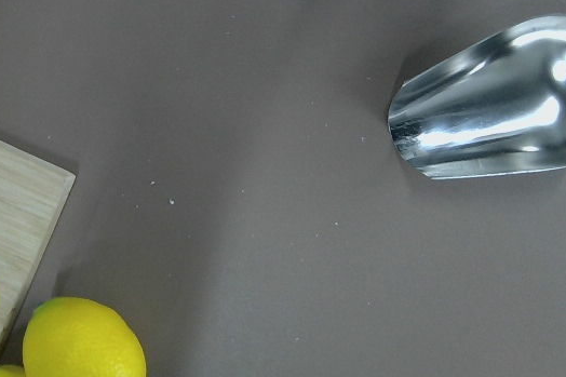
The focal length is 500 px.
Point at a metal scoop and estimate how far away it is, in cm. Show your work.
Position in the image: (515, 104)
Opposite edges: (494, 35), (506, 173)
Span in pixels = sqrt((506 - 494)**2 + (173 - 35)**2) = 139 px
True span ~ 9.4 cm
Distance from the camera = focal length * true span / span in pixels = 500 * 9.4 / 139 = 33.8 cm
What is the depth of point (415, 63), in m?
0.353
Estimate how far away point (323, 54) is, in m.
0.354
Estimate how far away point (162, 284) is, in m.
0.357
